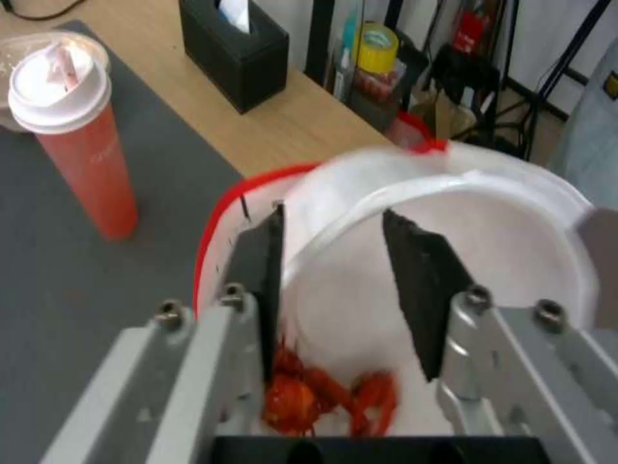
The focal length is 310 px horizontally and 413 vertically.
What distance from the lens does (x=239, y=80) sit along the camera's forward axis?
583 millimetres

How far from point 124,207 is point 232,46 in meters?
0.288

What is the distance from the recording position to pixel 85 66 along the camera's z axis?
0.337 m

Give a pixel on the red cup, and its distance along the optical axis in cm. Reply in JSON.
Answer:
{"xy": [84, 149], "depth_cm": 34.6}

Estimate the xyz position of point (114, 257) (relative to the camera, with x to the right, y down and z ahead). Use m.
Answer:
(-0.283, 0.028, 0.451)

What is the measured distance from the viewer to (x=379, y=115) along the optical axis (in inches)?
35.24

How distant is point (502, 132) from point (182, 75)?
2.001m

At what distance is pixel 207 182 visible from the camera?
0.535m

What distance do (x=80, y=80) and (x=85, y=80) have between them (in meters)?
0.012

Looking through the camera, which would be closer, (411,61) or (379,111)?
(379,111)

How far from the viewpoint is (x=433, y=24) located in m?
1.543

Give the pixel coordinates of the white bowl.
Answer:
[501, 245]

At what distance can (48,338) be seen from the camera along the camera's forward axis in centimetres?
39.2

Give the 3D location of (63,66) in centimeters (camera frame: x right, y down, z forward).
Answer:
(-23.7, -11.9, 29.9)

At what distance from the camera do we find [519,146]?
1782 mm

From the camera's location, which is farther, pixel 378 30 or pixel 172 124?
pixel 378 30

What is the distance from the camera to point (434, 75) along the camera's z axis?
1803 millimetres

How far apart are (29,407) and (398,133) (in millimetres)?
1231

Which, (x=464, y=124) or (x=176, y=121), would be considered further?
(x=464, y=124)
